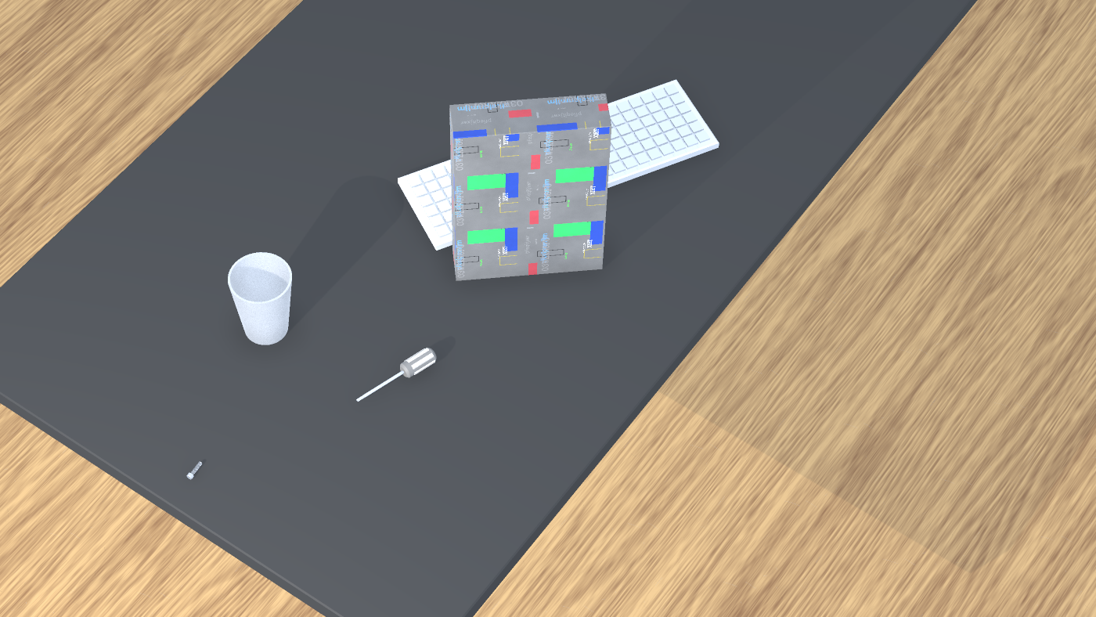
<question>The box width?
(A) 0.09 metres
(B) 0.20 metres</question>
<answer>(B)</answer>
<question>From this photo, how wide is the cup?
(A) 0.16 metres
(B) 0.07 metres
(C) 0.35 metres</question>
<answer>(B)</answer>
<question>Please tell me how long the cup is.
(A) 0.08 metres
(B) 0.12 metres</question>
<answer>(B)</answer>
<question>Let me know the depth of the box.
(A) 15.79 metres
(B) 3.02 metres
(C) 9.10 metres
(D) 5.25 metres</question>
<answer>(B)</answer>
